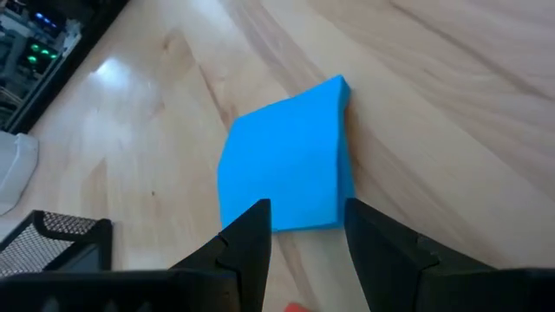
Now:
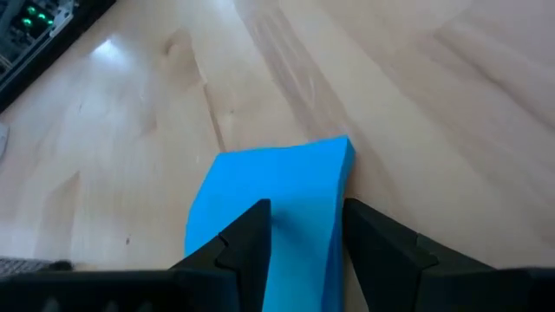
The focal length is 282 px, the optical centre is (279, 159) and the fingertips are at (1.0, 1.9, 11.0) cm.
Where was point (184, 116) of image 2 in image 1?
[186, 92]
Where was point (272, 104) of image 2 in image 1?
[253, 68]
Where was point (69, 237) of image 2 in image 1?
[106, 204]
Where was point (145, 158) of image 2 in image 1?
[158, 131]
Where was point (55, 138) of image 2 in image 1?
[79, 139]
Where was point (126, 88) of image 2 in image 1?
[134, 85]
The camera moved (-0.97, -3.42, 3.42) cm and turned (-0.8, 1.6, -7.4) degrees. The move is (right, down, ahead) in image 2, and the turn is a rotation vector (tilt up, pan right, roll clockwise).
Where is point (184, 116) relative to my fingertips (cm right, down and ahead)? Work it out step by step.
In image 1: (186, 92)
Lens distortion: small
Corrected for the turn = (186, 92) rotated by (0.8, -1.6, 7.4) degrees = (187, 75)
Shift in y = 75 − 116 = -41 px
Pixels from centre = 75 − 159 = -84 px
Depth = (focal length × move down − pixels from centre × move ahead) / shift = (282 × (-3.42) − (-84) × 3.42) / (-41) = (-964.44 − (-287.28)) / (-41) = -677.16 / (-41) = 16.5 cm
Right of the camera = (x − centre x) × depth / focal length = (184 − 279) × 16.5 / 282 = -5.6 cm
Down from the camera = (y − centre y) × depth / focal length = (116 − 159) × 16.5 / 282 = -2.5 cm
From the fingertips = (right, down, depth) − fingertips = (-5.6, -2.5, 16.5) − (1.0, 1.9, 11.0) = (-6.6, -4.4, 5.5) cm
If I closed now, would that point be between the fingertips? no
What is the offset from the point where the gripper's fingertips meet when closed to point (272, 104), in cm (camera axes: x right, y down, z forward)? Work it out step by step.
In image 1: (253, 68)
Lens distortion: small
Corrected for the turn = (253, 68) rotated by (0.8, -1.6, 7.4) degrees = (257, 60)
Shift in y = 60 − 104 = -44 px
Pixels from centre = 60 − 159 = -99 px
Depth = (focal length × move down − pixels from centre × move ahead) / shift = (282 × (-3.42) − (-99) × 3.42) / (-44) = (-964.44 − (-338.58)) / (-44) = -625.86 / (-44) = 14.2 cm
Right of the camera = (x − centre x) × depth / focal length = (272 − 279) × 14.2 / 282 = -0.4 cm
Down from the camera = (y − centre y) × depth / focal length = (104 − 159) × 14.2 / 282 = -2.8 cm
From the fingertips = (right, down, depth) − fingertips = (-0.4, -2.8, 14.2) − (1.0, 1.9, 11.0) = (-1.4, -4.7, 3.2) cm
If I closed now, would that point be between the fingertips? no
